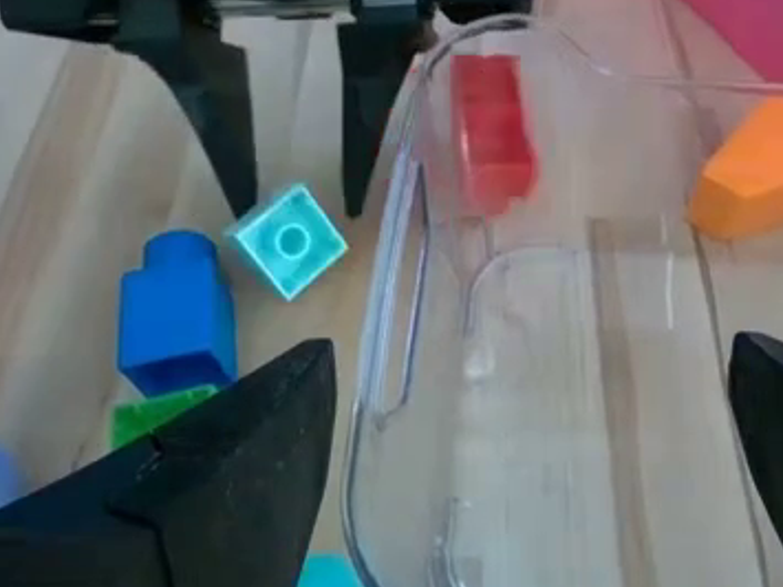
The small blue brick seen at (287,239) is approximately 0.033 m in width.
The z-distance from the camera to the small blue brick seen at (287,239) is 0.269 m.
